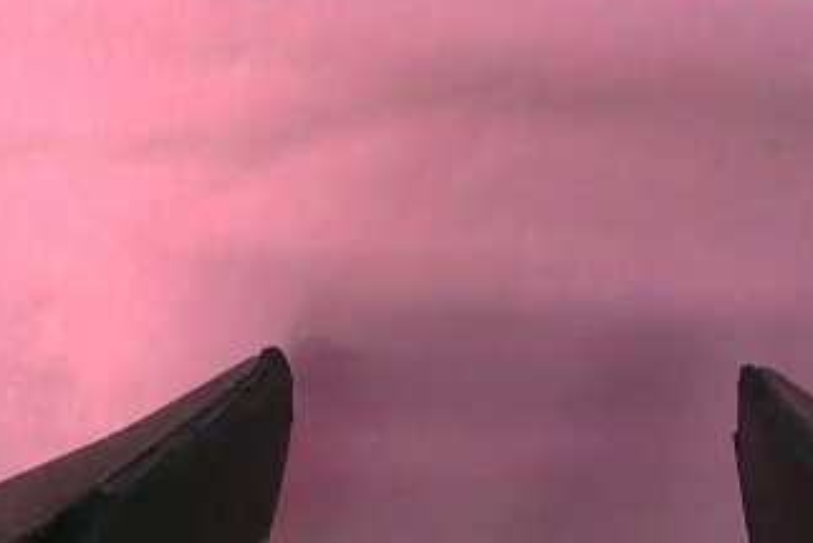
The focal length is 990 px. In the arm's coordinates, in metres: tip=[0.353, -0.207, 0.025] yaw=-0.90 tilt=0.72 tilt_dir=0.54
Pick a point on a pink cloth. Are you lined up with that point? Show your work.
Pink cloth: pixel (79, 157)
Going straight down, the gripper lands at: (504, 361)
Offset right in the picture ≈ -0.065 m
Offset up in the picture ≈ 0.032 m
Picture right, in the arm's axes = (cos(yaw), sin(yaw)) = (cos(-0.90), sin(-0.90)) = (0.622, -0.783)
Picture up, in the arm's axes = (-sin(yaw), cos(yaw)) = (0.783, 0.622)
Move = offset right * picture right + offset up * picture up = -0.065 * (0.622, -0.783) + 0.032 * (0.783, 0.622) = (-0.015, 0.071) m
Target = tip + move = (0.353, -0.207) + (-0.015, 0.071) = (0.338, -0.136) m
Distance to move = sqrt((-0.015)^2 + 0.071^2) = 0.073 m
Lined up (within 0.02 m)? 0.073 >= 0.02, so no
